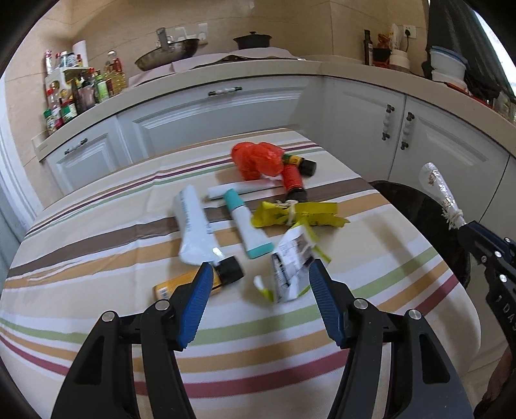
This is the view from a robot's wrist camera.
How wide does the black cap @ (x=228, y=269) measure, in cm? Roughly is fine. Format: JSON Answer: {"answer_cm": 2}
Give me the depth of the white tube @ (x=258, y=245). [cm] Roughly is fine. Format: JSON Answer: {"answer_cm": 18}
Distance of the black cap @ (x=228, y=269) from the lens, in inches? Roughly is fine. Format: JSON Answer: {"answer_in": 6}
